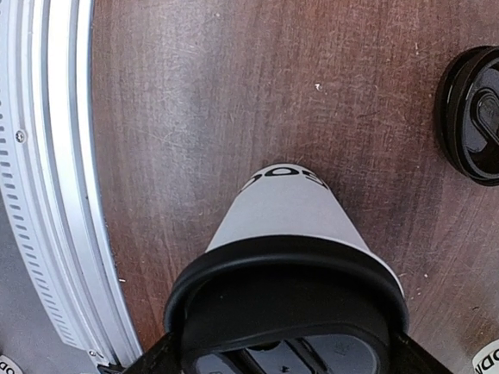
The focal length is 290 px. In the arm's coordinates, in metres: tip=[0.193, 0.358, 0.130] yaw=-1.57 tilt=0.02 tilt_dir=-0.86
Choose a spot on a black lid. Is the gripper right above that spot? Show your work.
Black lid: pixel (491, 107)
Where the gripper would land: (284, 352)
Error right in the image ≈ 0.138 m
Error up in the image ≈ 0.078 m
Image right, in the arm's axes = (cos(yaw), sin(yaw)) = (cos(-1.57), sin(-1.57)) = (0.001, -1.000)
Image up, in the arm's axes = (-sin(yaw), cos(yaw)) = (1.000, 0.001)
Move = error right * image right + error up * image up = 0.138 * (0.001, -1.000) + 0.078 * (1.000, 0.001) = (0.078, -0.138) m
Target = tip + move = (0.193, 0.358) + (0.078, -0.138) = (0.271, 0.220) m
Length of the move = sqrt(0.078^2 + (-0.138)^2) = 0.159 m
Lined up (within 0.02 m)? 0.159 >= 0.02, so no
